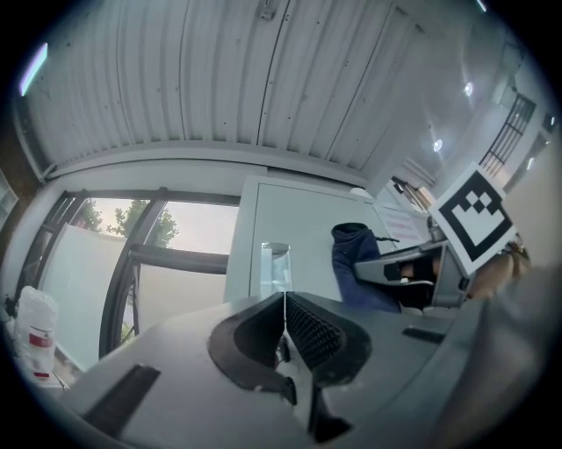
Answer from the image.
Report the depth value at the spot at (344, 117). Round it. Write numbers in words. Thirty-seven inches.
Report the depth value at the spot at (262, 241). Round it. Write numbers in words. Eight inches.
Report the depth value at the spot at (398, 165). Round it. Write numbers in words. Forty-one inches.
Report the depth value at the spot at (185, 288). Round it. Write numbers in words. Twenty-nine inches.
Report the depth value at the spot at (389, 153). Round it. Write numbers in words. Forty inches.
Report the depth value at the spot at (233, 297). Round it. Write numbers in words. Six inches.
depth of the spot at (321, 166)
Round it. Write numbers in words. Forty-seven inches.
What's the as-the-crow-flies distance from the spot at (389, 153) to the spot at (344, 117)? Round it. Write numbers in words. Twenty-two inches.
